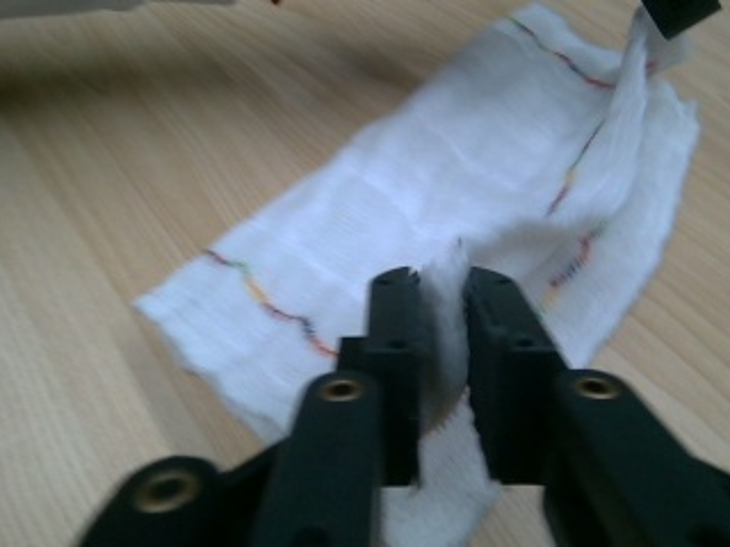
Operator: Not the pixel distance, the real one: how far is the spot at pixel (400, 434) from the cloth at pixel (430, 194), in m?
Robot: Looks like 0.155 metres.
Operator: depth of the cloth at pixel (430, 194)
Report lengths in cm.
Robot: Roughly 21.5 centimetres from the viewpoint.
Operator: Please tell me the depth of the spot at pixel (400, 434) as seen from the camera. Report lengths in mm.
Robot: Depth: 73 millimetres.
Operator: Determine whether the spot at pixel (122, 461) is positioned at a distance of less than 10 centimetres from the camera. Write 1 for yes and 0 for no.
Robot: 0
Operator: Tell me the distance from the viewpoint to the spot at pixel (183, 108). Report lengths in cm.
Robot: 24.3 centimetres from the camera.
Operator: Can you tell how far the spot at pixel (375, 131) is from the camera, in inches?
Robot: That's 9.3 inches.
